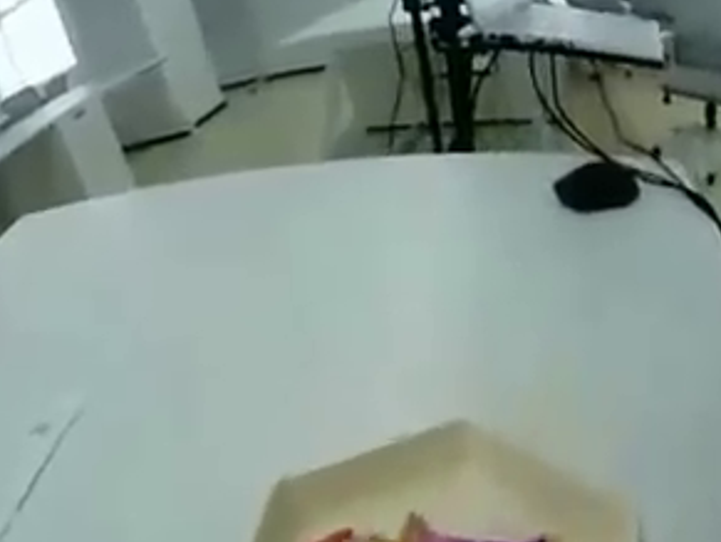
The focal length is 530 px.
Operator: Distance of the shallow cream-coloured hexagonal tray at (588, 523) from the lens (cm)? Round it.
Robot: Close to 23 cm.
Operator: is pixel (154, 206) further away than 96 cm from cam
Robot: nope
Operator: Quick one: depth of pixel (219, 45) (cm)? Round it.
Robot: 454 cm from the camera.
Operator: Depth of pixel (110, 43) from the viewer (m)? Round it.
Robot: 3.62 m, roughly.
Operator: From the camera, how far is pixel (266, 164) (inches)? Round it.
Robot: Looks like 114 in.
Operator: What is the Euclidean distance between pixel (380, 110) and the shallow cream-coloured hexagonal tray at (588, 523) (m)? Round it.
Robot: Roughly 2.20 m.
